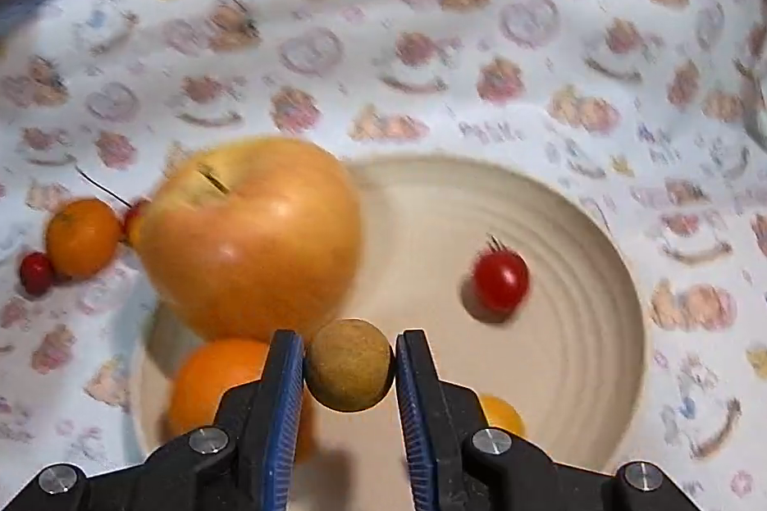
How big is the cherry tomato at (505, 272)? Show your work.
Real size ≈ 2.4 cm
Opposite edges: (481, 304), (519, 255)
Apparent size = √((519 - 481)² + (304 - 255)²) = 62 px
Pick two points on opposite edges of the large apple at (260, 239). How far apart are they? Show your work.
Real size ≈ 8.2 cm
Opposite edges: (135, 239), (361, 239)
Apparent size = 361 - 135 = 226 px
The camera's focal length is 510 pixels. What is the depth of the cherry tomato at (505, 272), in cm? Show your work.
Depth = focal length · real size / apparent size = 510 · 2.4 / 62 = 19.7 cm
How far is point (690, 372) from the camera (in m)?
0.16
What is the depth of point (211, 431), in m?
0.08
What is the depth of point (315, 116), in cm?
32.0
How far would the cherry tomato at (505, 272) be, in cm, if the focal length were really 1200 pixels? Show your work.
Depth = focal length · real size / apparent size = 1200 · 2.4 / 62 = 46.5 cm
